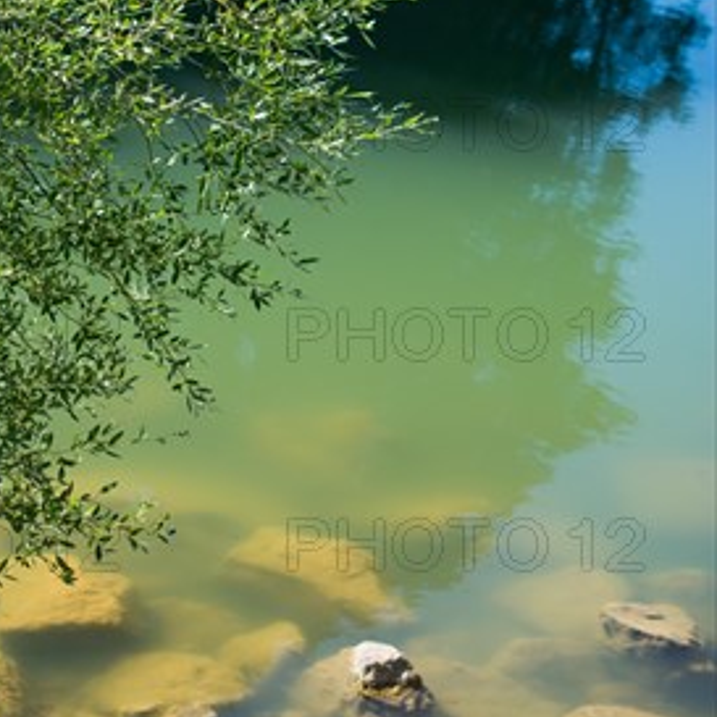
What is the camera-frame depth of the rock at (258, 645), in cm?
988.3
